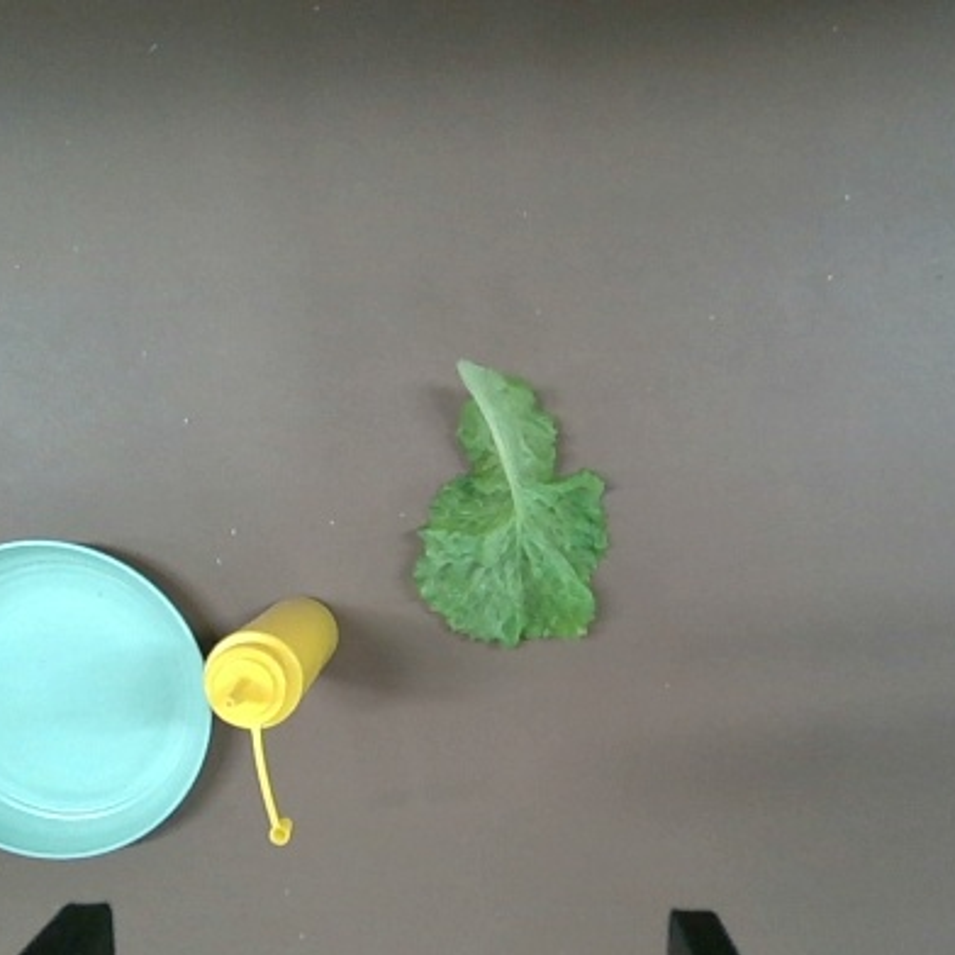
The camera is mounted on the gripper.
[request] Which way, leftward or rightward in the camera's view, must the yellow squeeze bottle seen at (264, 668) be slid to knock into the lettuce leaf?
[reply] rightward
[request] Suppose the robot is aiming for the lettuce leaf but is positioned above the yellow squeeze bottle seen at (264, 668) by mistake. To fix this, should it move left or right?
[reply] right
